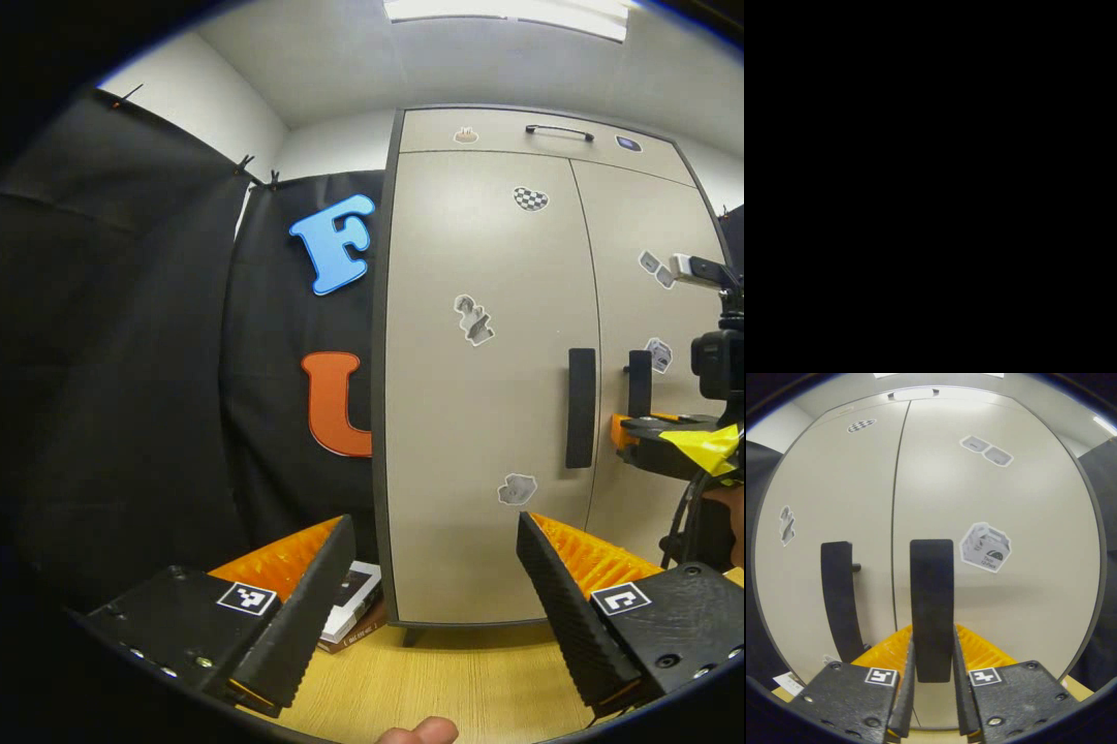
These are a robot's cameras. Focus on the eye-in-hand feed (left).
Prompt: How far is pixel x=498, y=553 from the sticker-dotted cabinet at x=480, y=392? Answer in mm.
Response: Roughly 234 mm

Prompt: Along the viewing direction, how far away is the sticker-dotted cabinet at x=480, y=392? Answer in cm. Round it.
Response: Roughly 34 cm

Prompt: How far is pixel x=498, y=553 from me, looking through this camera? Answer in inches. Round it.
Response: Roughly 13 in

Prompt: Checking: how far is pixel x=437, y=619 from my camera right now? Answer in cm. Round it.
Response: Roughly 35 cm

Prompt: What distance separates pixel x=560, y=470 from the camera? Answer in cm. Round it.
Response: Roughly 32 cm

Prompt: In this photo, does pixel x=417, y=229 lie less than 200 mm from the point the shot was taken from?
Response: Nope

